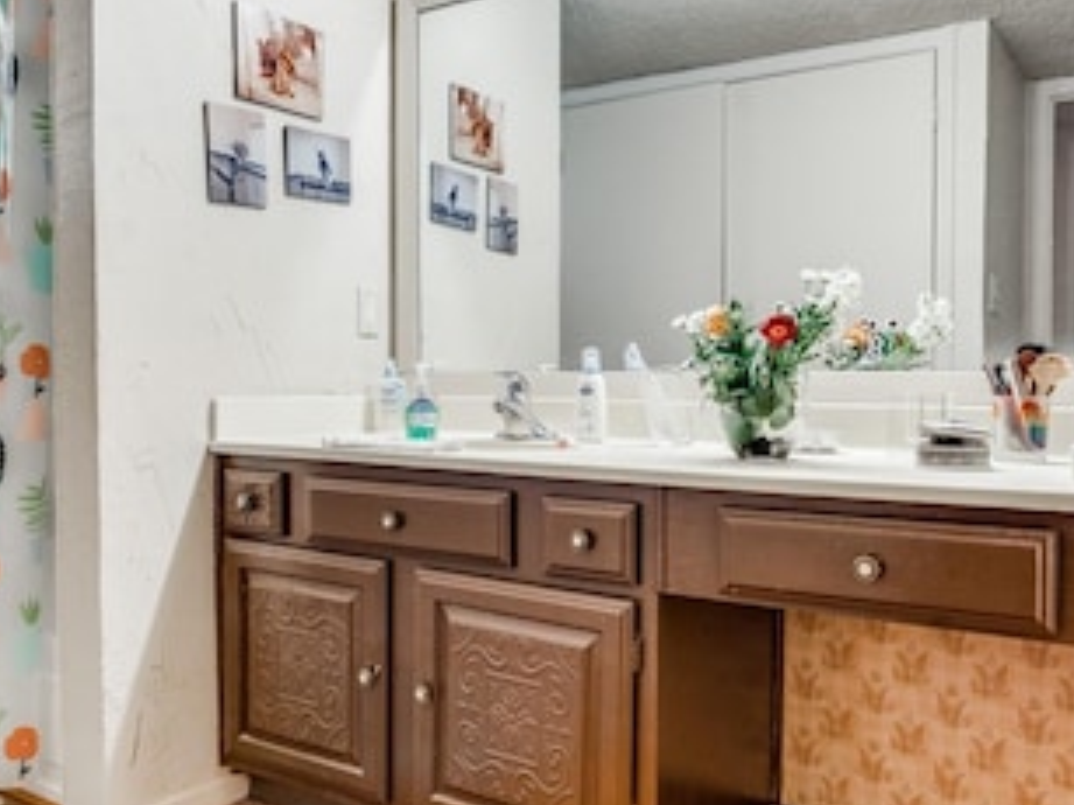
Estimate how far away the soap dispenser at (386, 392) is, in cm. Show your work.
Endpoints: (394, 360), (381, 434)
Actual span ≈ 18.4 cm
Apparent span = sqrt((394 - 381)^2 + (434 - 360)^2) = 75 px
Focal length ≈ 1030 px
Depth = focal length * actual span / apparent span = 1030 * 18.4 / 75 = 252.7 cm
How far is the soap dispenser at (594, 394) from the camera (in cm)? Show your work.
Endpoints: (592, 345), (592, 443)
Actual span ≈ 21.3 cm
Apparent span = 443 - 345 = 98 px
Depth = focal length * actual span / apparent span = 1030 * 21.3 / 98 = 223.9 cm
